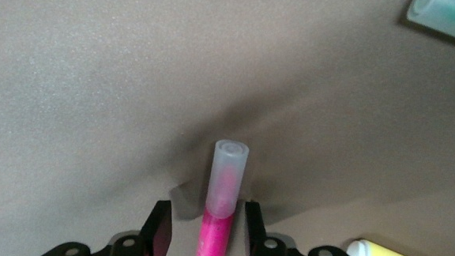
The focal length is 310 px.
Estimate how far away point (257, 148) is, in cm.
14.9
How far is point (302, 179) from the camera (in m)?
0.15
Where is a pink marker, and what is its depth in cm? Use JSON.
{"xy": [219, 233], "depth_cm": 15.2}
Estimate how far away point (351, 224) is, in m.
0.16
